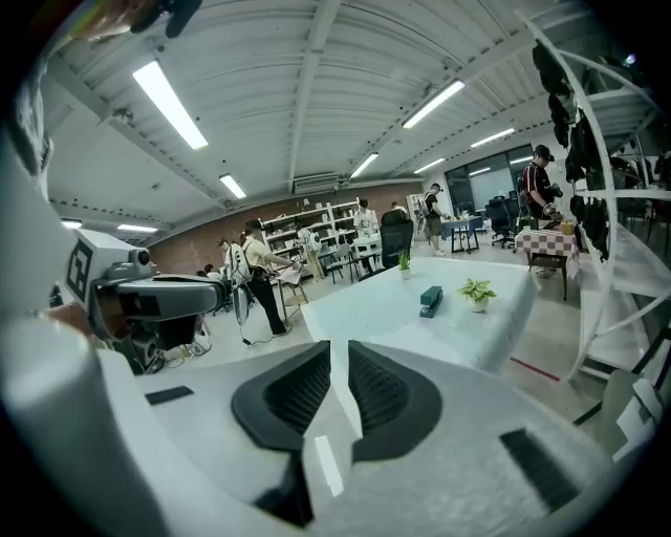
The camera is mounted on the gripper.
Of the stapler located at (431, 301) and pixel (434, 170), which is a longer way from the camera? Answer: Pixel (434, 170).
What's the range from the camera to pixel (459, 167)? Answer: 378.7 centimetres.
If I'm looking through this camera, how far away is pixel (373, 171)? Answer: 476.2 centimetres.
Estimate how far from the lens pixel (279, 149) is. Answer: 255.6 centimetres.
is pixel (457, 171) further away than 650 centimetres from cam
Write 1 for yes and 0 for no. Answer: 0
